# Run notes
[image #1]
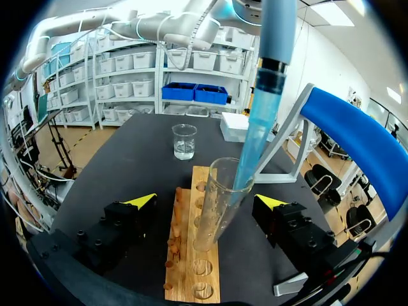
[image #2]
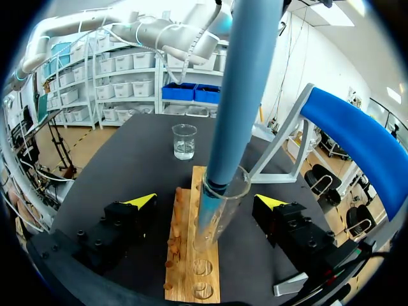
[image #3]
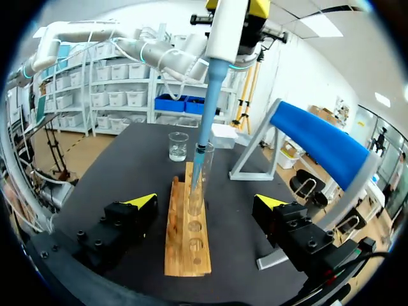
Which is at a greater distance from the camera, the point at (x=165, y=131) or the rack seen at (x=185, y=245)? point at (x=165, y=131)
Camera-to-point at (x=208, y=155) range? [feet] 0.5
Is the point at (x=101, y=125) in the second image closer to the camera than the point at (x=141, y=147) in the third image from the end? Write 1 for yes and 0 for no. 0
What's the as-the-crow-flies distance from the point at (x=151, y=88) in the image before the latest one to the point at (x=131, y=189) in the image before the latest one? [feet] 5.9
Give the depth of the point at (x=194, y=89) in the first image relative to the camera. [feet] 5.4
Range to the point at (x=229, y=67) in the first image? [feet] 4.6
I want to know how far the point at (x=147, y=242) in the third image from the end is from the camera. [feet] 0.6
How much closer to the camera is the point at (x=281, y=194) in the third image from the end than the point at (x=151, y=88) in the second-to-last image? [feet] 4.5
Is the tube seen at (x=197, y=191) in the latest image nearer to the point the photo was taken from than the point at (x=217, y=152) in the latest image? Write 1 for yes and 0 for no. 1
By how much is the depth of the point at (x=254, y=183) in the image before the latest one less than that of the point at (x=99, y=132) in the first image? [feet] 4.6
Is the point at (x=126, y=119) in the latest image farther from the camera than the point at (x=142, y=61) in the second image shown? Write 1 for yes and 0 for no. 1
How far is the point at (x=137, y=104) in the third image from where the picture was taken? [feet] 5.6
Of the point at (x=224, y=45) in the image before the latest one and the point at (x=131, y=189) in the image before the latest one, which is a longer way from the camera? point at (x=224, y=45) in the image before the latest one
